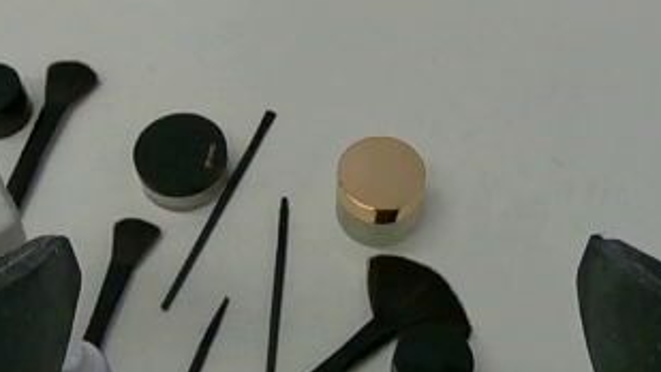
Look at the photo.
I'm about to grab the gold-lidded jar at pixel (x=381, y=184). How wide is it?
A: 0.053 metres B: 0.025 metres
A
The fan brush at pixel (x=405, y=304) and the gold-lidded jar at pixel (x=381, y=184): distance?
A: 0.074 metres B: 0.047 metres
A
